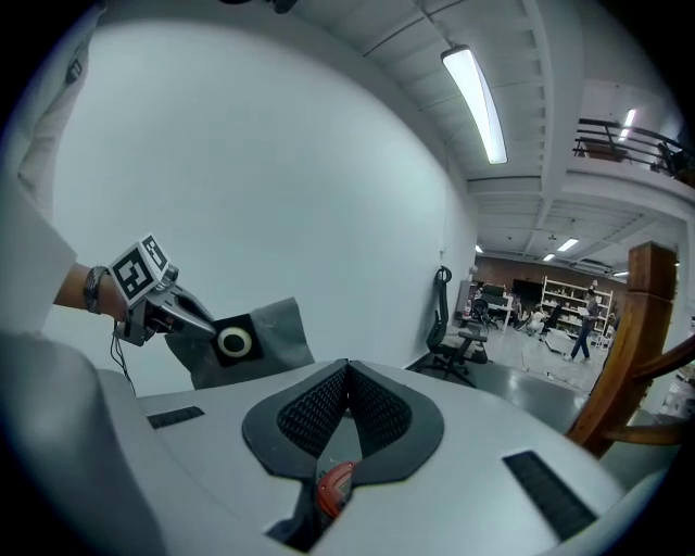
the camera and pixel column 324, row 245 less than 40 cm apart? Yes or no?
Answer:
No.
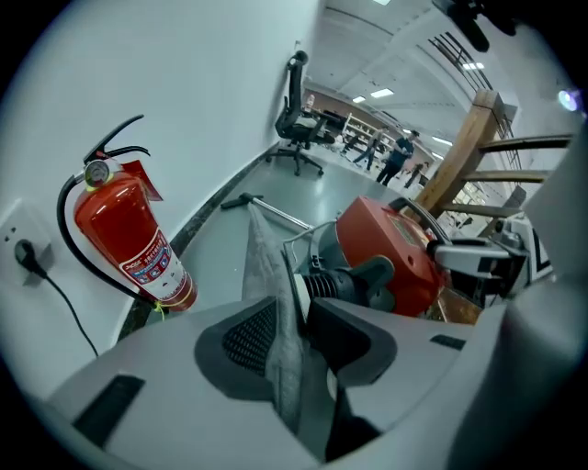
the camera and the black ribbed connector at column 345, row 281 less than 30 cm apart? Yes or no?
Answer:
Yes.
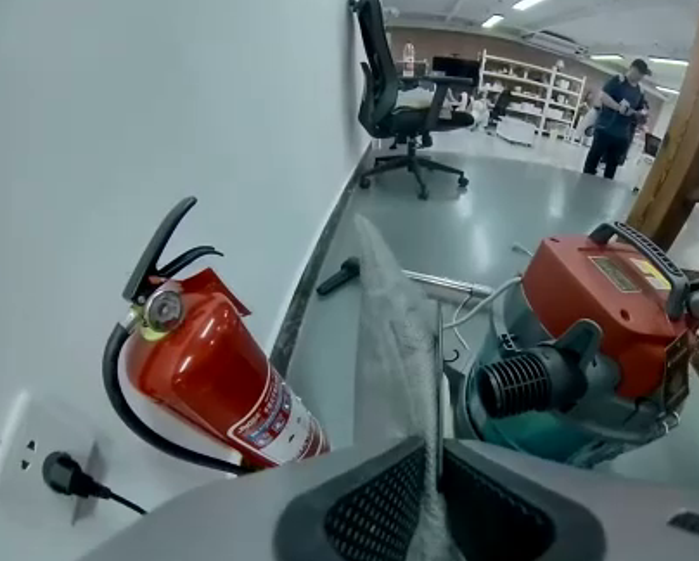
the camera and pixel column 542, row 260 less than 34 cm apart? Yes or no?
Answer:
Yes.
